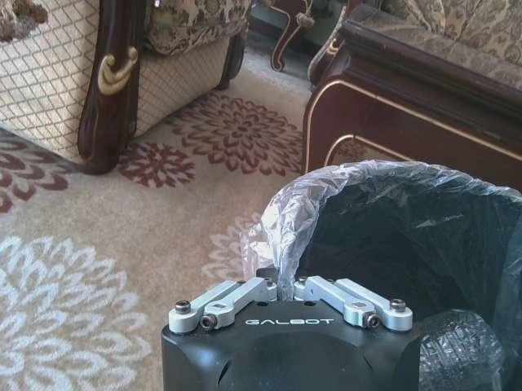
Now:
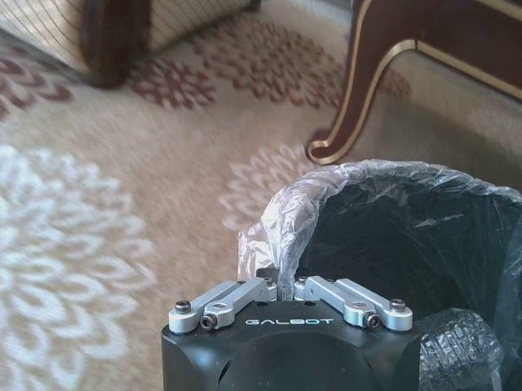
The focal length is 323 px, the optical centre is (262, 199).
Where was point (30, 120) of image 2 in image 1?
[32, 210]
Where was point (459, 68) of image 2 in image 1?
[389, 152]
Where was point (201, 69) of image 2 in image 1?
[180, 148]
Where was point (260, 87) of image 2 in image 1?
[233, 160]
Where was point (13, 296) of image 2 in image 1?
[25, 376]
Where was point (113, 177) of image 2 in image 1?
[108, 256]
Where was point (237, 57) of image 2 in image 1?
[211, 133]
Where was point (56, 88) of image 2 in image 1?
[54, 178]
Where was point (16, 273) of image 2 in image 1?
[27, 355]
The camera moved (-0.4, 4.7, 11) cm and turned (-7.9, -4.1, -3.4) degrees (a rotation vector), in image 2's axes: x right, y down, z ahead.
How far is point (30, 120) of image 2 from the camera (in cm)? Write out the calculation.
Same point in image 1: (32, 210)
Lens distortion: small
Corrected for the turn = (32, 210) rotated by (7.9, 4.1, 3.4) degrees = (65, 153)
Shift in x = 65 - 30 = 35 px
Pixels from centre = 65 - 262 = -197 px
Depth = (focal length * move right - pixels from centre * move ahead) / shift = (323 * (-0.4) - (-197) * 11) / 35 = (-129.2 - (-2167)) / 35 = 2037.8 / 35 = 58.2 cm
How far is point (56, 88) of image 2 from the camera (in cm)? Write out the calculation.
Same point in image 1: (54, 178)
Lens distortion: small
Corrected for the turn = (54, 178) rotated by (7.9, 4.1, 3.4) degrees = (84, 123)
Shift in y = 123 - 88 = 35 px
Pixels from centre = 123 - 199 = -76 px
Depth = (focal length * move down - pixels from centre * move ahead) / shift = (323 * 4.7 - (-76) * 11) / 35 = (1518.1 - (-836)) / 35 = 2354.1 / 35 = 67.3 cm
